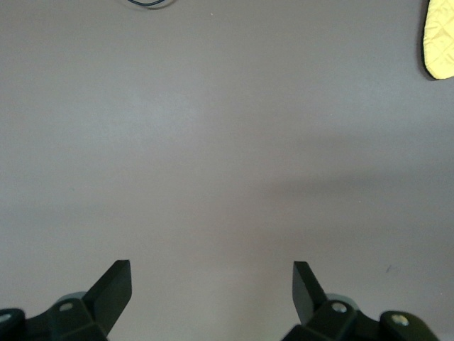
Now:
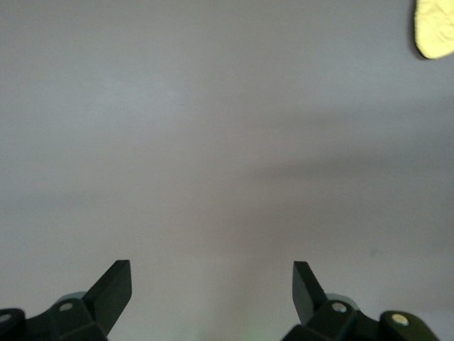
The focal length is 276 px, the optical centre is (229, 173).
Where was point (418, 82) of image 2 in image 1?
[428, 101]
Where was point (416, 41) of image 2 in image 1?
[425, 63]
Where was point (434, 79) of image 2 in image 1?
[444, 98]
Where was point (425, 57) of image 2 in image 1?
[435, 78]
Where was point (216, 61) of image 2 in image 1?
[235, 81]
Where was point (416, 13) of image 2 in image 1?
[424, 38]
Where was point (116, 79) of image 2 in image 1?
[143, 98]
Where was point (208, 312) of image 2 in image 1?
[222, 323]
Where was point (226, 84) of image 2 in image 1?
[244, 103]
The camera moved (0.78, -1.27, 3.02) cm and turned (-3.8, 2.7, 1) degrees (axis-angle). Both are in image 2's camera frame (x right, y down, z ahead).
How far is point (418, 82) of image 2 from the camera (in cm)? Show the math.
Same point in image 1: (428, 101)
Lens distortion: small
Corrected for the turn = (428, 101) rotated by (3.8, -2.7, -1) degrees = (411, 80)
Disparity in x = 411 - 418 = -7 px, too small to triangulate
Depth ~ 54.8 cm
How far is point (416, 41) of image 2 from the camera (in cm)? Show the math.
Same point in image 1: (425, 63)
Lens distortion: small
Corrected for the turn = (425, 63) rotated by (3.8, -2.7, -1) degrees = (409, 42)
Disparity in x = 409 - 416 = -7 px, too small to triangulate
Depth ~ 52.1 cm
